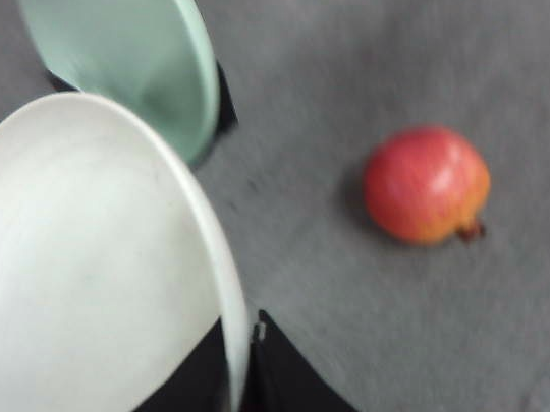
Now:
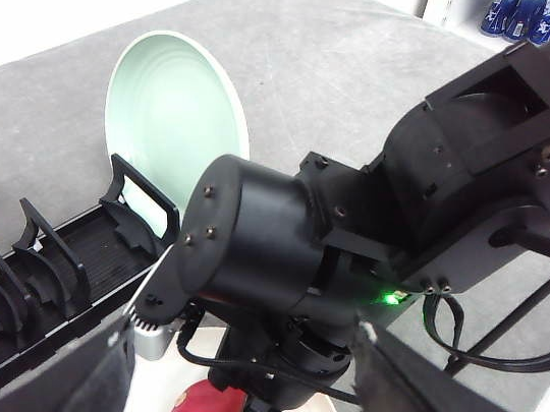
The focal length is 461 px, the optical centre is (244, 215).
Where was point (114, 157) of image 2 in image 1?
[54, 76]
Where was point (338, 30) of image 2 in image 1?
out of view
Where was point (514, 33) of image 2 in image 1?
out of view
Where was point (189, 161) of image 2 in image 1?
[140, 60]
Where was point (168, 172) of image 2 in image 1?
[122, 77]
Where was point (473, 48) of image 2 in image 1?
out of view
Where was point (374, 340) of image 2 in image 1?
on the gripper
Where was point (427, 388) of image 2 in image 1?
on the gripper
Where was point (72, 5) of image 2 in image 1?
out of view
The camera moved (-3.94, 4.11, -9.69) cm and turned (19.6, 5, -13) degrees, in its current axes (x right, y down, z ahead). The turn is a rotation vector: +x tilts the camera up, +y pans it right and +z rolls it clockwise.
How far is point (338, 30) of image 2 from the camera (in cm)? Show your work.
Match in image 1: out of view, so can't triangulate
Estimated depth ≈ 81.2 cm
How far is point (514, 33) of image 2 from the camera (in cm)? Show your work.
Match in image 1: out of view, so can't triangulate
Estimated depth ≈ 145.7 cm
